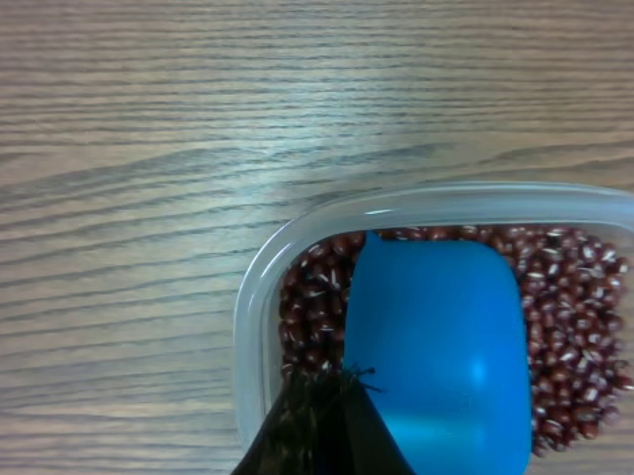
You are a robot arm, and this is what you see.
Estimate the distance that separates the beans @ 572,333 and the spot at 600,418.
0.038 meters
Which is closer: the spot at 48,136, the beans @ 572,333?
The beans @ 572,333
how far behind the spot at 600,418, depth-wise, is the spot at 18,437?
0.043 meters
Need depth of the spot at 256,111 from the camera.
0.198 meters
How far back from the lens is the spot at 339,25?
0.194 meters
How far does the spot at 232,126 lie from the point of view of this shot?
0.198 meters
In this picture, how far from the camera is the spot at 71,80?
0.196 meters
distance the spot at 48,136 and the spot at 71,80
0.027 meters
